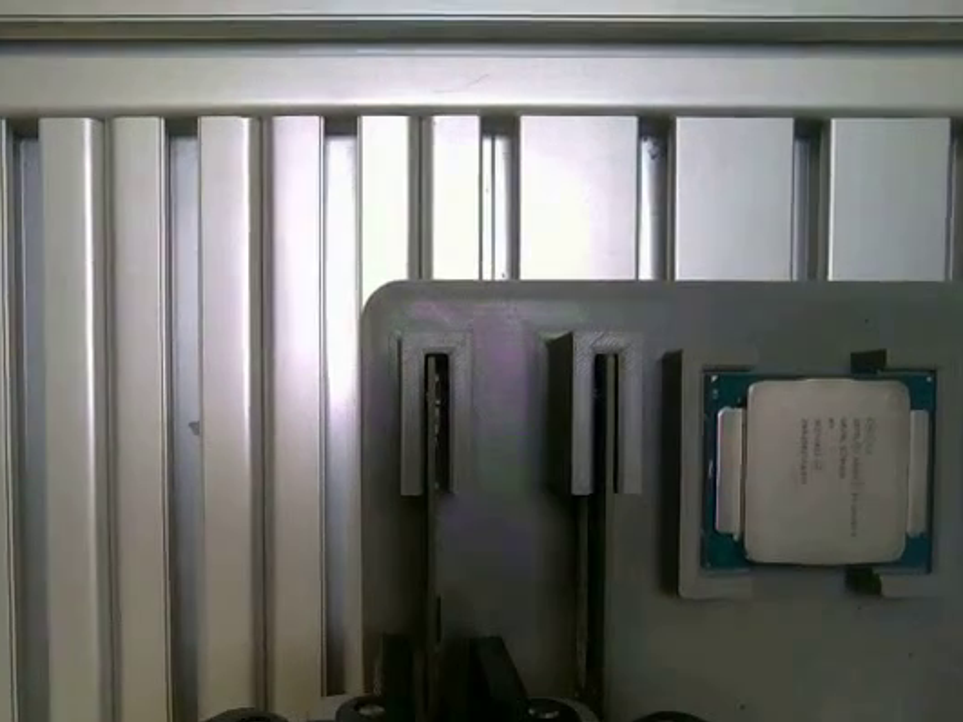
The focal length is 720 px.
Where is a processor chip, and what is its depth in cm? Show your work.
Pixel: (827, 439)
Endpoints: (824, 565), (829, 378)
Span in pixels = √((829 - 824)² + (565 - 378)²) = 187 px
Real span ≈ 4.2 cm
Distance from the camera = focal length · real span / span in pixels = 720 · 4.2 / 187 = 16.2 cm
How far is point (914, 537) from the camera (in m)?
0.163
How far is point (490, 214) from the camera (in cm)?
18.2
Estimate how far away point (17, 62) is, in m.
0.179
